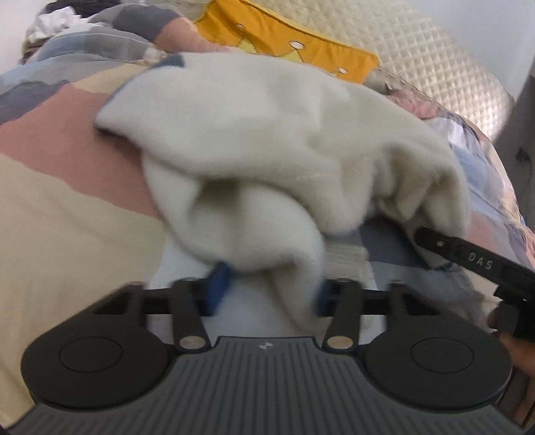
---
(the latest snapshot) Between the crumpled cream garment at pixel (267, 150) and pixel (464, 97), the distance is 1226 mm.
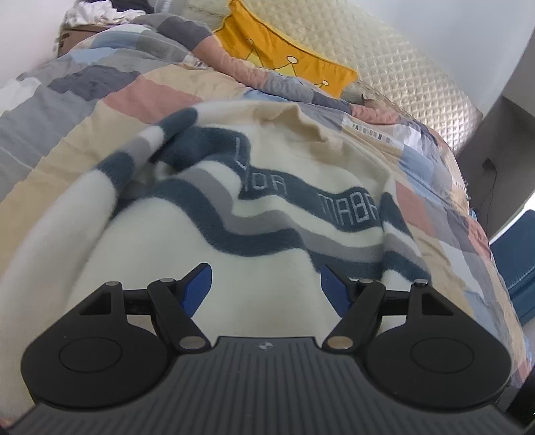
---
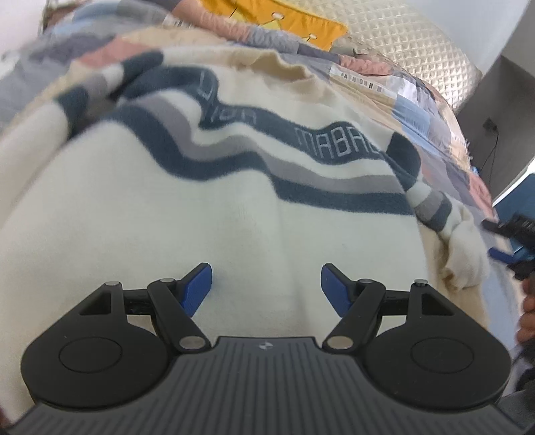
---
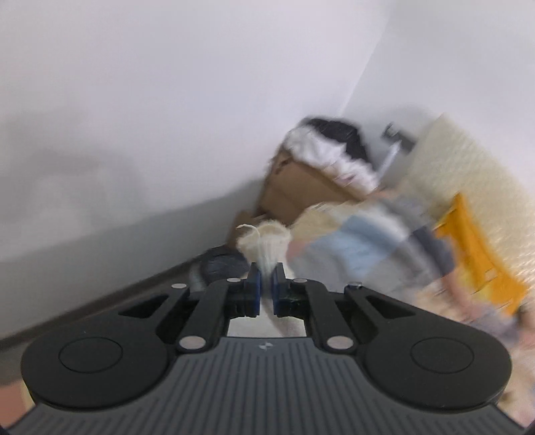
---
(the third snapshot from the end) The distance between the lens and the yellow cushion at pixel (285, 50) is 879 mm.
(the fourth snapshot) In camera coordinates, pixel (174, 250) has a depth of 884 mm.
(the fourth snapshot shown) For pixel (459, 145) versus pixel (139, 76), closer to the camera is pixel (139, 76).
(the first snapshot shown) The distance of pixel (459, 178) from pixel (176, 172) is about 223 mm.
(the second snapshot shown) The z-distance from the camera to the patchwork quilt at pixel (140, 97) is 396 mm.
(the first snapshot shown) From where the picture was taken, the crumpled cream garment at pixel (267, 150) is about 156 mm away.
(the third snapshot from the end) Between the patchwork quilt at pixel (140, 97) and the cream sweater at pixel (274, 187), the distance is 316 mm.
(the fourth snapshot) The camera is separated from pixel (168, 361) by 51 mm.
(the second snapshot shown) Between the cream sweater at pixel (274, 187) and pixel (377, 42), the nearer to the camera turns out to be the cream sweater at pixel (274, 187).
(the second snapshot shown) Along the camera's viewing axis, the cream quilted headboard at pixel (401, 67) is 984 mm out.
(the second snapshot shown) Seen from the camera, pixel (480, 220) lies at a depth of 1292 mm.
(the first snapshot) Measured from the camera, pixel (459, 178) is 164 mm away.
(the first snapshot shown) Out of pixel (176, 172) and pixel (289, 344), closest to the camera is pixel (289, 344).
